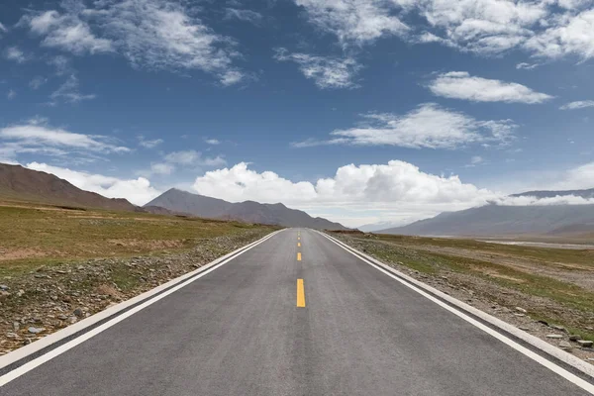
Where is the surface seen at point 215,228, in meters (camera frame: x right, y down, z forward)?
(-13.93, 5.15, 65.69)

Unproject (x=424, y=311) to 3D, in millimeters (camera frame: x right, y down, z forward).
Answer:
(2786, 2483, 8438)

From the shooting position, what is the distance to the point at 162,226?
185ft

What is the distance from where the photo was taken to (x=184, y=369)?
493cm

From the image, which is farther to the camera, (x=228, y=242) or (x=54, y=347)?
(x=228, y=242)

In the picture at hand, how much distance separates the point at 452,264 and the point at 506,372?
24174 mm

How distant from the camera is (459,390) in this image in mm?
4504

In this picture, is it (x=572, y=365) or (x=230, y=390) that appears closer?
(x=230, y=390)

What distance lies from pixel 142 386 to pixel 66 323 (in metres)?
3.84

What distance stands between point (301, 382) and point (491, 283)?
15788mm

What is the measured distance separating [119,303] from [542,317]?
11022 millimetres

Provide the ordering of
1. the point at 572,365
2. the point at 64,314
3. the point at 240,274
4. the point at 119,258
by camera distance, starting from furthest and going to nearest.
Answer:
the point at 119,258, the point at 240,274, the point at 64,314, the point at 572,365

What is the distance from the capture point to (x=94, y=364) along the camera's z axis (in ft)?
16.6

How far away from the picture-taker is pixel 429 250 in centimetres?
4284

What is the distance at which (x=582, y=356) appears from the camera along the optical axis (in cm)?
595

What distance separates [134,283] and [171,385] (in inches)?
300

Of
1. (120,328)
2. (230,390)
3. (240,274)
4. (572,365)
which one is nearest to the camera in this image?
(230,390)

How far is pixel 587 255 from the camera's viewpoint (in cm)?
6700

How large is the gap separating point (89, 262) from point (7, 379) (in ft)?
32.4

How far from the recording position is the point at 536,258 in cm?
5088

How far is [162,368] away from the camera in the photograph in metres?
4.95

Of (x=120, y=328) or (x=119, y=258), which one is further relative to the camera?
(x=119, y=258)

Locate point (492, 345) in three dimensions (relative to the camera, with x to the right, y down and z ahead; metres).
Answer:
(3.16, 2.38, 6.23)
